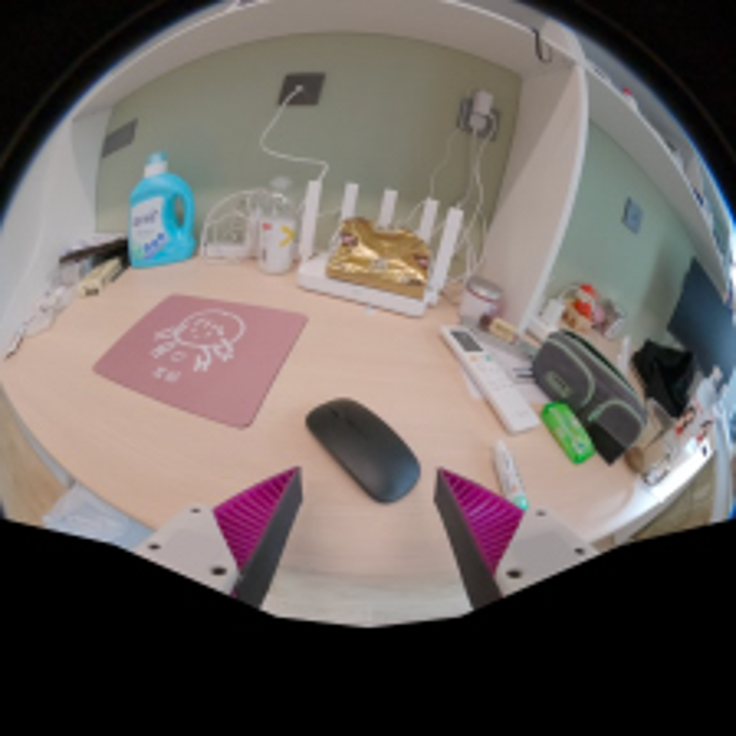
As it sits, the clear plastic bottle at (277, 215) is 0.166 m tall.
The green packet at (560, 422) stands 0.022 m high.
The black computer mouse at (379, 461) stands 0.027 m high.
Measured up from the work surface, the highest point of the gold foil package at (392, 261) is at 0.117 m.
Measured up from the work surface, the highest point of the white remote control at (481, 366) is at 0.022 m.
